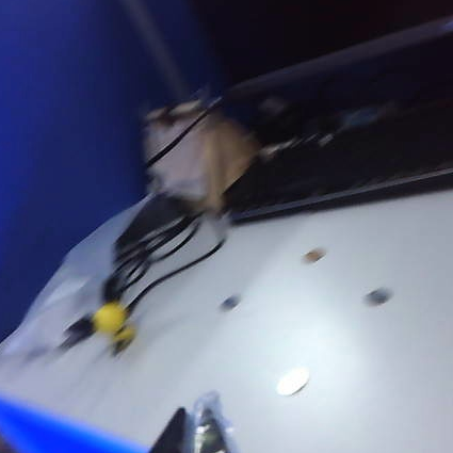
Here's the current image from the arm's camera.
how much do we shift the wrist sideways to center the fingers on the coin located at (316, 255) 81 millimeters right
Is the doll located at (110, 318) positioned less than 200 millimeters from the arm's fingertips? No
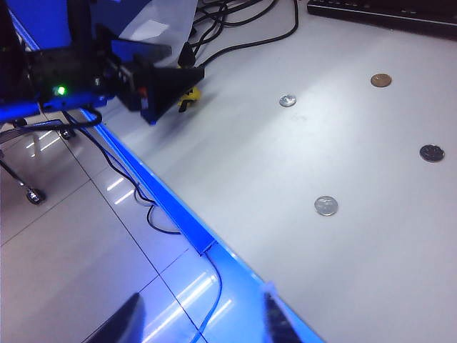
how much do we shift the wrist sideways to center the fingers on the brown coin 161 millimeters right
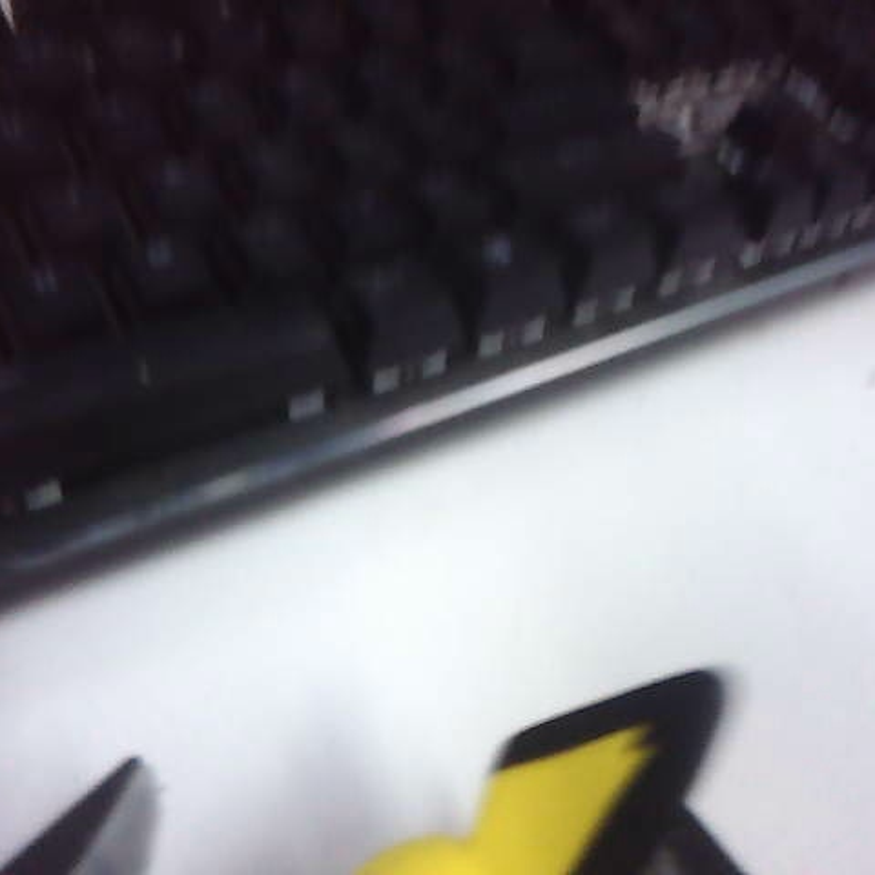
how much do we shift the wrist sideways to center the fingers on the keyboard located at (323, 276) 17 millimeters left
